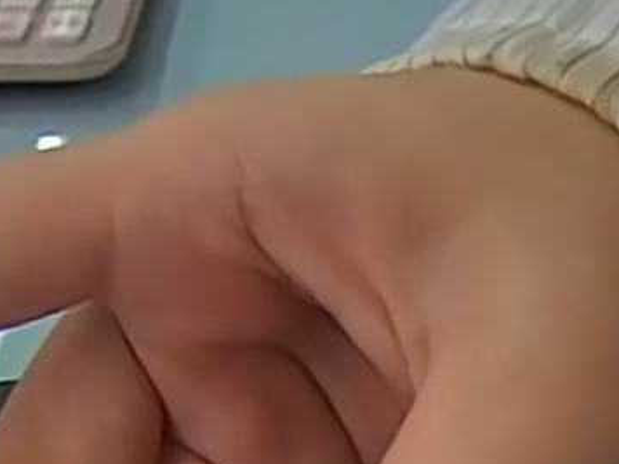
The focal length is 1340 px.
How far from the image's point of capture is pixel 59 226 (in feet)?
0.51

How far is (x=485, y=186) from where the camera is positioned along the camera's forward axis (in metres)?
0.16

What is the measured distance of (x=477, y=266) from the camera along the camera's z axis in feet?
0.51

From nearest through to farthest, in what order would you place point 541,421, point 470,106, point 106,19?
point 541,421 → point 470,106 → point 106,19

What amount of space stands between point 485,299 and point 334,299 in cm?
1.9

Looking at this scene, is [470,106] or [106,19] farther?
[106,19]

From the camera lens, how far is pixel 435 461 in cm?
14.7

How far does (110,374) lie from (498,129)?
2.22 inches

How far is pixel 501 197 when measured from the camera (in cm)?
15.7

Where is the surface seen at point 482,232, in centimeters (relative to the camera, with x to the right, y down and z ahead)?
(2.0, 0.0, 15.5)

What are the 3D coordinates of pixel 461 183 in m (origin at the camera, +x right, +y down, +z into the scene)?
(0.017, -0.006, 0.158)

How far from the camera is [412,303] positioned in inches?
6.24

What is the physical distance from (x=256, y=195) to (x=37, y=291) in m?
0.03

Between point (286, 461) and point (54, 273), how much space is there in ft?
0.15

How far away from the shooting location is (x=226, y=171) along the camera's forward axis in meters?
0.16

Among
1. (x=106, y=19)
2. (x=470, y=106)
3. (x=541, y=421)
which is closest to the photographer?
(x=541, y=421)

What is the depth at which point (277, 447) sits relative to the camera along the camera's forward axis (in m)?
0.18

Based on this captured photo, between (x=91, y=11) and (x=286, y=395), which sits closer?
(x=286, y=395)

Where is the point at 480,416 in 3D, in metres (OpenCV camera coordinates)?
(0.018, 0.020, 0.147)

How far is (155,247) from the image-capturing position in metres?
0.16

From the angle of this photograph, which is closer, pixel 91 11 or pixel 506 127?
pixel 506 127

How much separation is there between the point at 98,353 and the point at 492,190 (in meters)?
0.05
